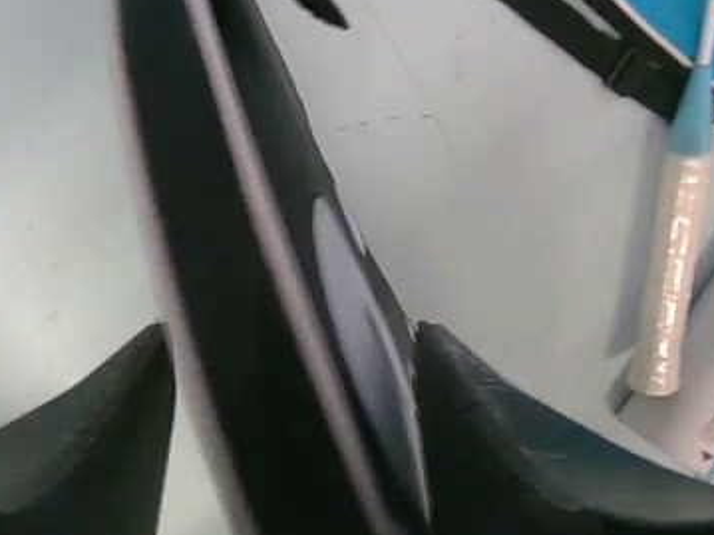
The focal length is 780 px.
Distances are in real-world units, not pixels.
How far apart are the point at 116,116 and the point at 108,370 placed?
18.2 cm

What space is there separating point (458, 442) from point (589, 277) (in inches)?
15.50

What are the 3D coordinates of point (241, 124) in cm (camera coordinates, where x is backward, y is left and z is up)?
(-13.3, 2.0, 2.5)

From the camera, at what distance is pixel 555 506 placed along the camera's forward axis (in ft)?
0.231

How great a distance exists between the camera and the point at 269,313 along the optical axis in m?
0.125

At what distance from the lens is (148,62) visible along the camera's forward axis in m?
0.135

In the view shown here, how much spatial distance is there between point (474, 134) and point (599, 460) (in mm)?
305

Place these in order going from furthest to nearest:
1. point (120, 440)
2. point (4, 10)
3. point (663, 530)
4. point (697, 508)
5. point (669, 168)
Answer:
point (669, 168), point (4, 10), point (120, 440), point (697, 508), point (663, 530)

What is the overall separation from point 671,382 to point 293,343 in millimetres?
439

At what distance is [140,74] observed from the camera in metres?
0.135

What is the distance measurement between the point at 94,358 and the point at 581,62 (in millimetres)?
275

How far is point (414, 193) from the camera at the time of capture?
373 mm

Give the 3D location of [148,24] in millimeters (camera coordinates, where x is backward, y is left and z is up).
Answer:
(-137, 38, 44)

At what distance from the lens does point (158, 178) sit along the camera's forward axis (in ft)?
0.429

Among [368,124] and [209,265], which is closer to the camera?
[209,265]

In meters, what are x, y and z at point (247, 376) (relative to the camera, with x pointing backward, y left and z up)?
(-0.124, 0.018, -0.018)

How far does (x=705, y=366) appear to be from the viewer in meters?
0.515

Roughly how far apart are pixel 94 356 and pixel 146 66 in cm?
20.5

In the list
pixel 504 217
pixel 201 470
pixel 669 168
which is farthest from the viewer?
pixel 669 168

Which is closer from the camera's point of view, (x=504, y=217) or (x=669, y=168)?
(x=504, y=217)

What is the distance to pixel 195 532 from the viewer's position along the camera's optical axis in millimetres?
384

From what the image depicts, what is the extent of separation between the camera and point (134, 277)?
30.9 cm

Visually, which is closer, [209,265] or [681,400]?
[209,265]
